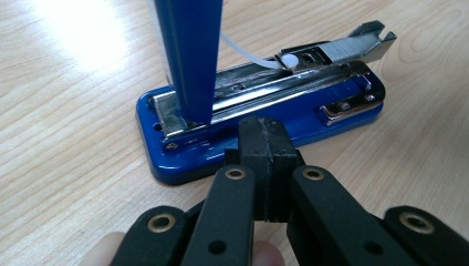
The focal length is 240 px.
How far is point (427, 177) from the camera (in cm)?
12.5
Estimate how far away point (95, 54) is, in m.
0.143
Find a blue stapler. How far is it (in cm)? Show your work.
Pixel: (323, 94)
Edges: (159, 87), (375, 116)
Size in pixels = sqrt((375 - 159)^2 + (116 - 87)^2) = 218 px
Actual size: about 11.7 cm
Depth = focal length * actual size / size in pixels = 240 * 11.7 / 218 = 12.9 cm
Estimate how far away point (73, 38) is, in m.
0.149
